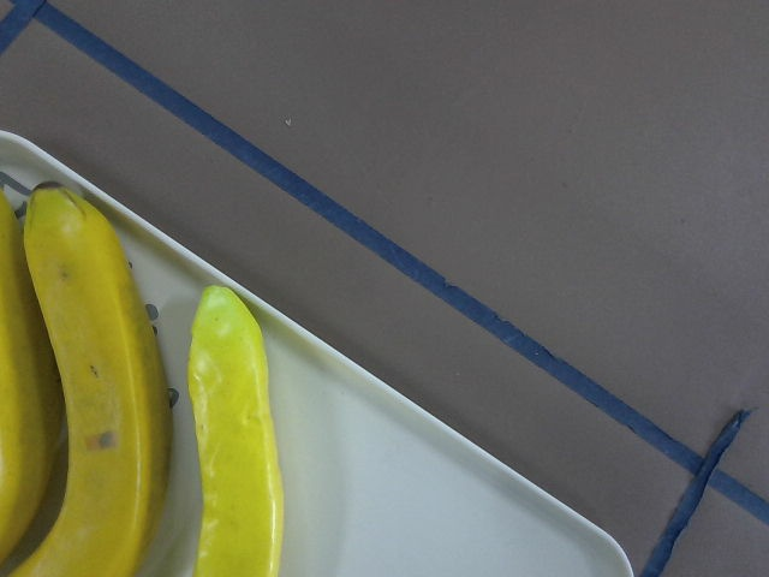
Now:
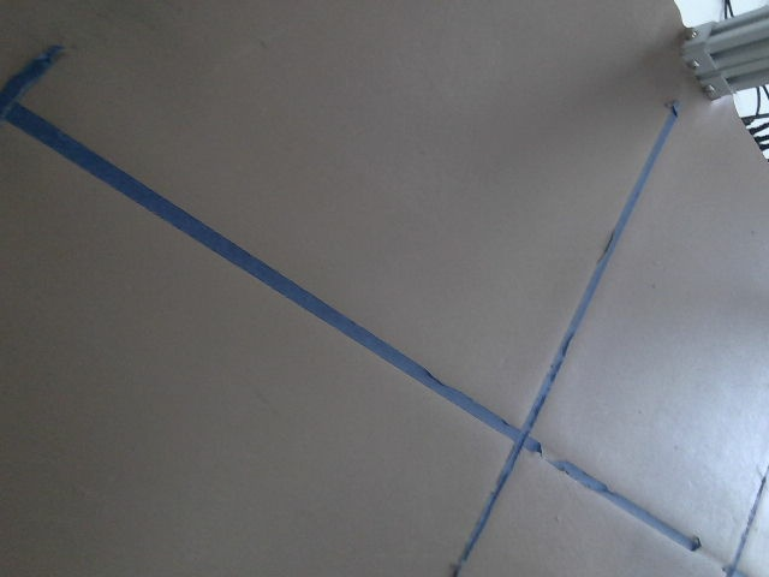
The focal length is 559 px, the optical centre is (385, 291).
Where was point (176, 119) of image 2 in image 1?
out of view
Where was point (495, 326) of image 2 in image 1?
out of view
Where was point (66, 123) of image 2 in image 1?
[762, 488]
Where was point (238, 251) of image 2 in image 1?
out of view
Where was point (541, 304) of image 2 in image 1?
out of view
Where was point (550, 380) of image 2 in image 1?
out of view
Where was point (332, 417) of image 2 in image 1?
out of view
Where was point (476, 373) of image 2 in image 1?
out of view
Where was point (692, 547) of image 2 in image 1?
out of view
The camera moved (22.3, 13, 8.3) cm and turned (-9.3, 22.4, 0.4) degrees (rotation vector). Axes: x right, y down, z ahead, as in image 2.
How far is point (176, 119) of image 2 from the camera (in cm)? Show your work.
In image 1: out of view, so can't triangulate
Depth ≈ 29.6 cm
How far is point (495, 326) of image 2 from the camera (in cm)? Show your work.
In image 1: out of view, so can't triangulate
Depth ≈ 41.9 cm
